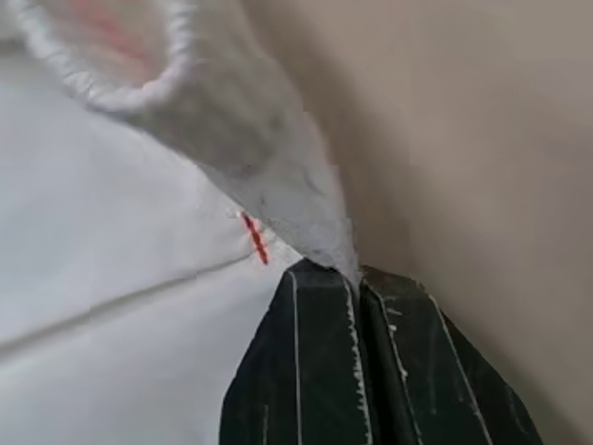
I'd like to know the distance between point <104, 364> and point <370, 52>. Measure in centimeters. Leave out the unit.
=> 7.0
Which lies at the greater depth: point <538, 359> or point <405, 347>?
=> point <538, 359>
How far does point <370, 52> lie from the point of view of this shot in centimeters? Leave out the unit.
=> 11.8
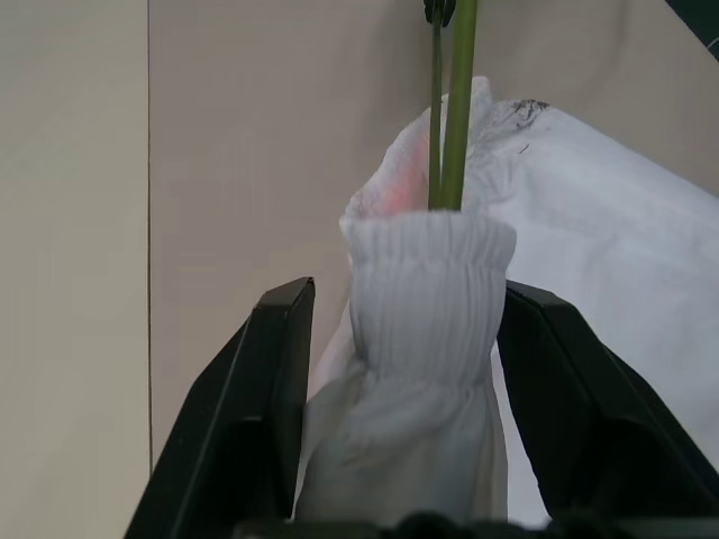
I'd like to know the distance between point <145, 36> and point <361, 21>. Measure in centimeters. Leave out the unit.
=> 20.3
How far does point <145, 36> lie from the point of view of this shot in centimeters? Leave out the unit.
=> 38.8
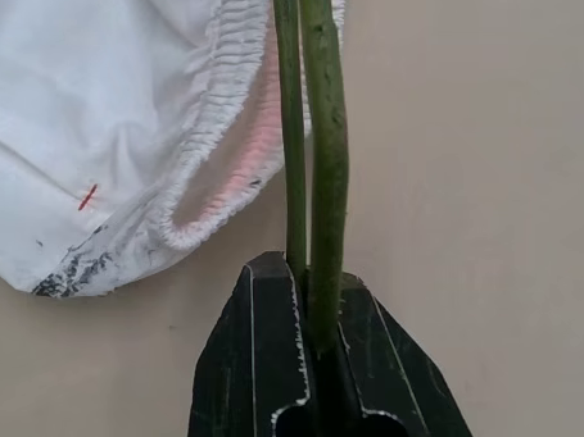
I'd like to know the distance between point <23, 41> and point <316, 317>. Measure in centimeters. Leave out the unit.
=> 16.0
How far does point <112, 48> lie from the point of view of this shot in centimeters? Leave out the unit.
=> 18.0
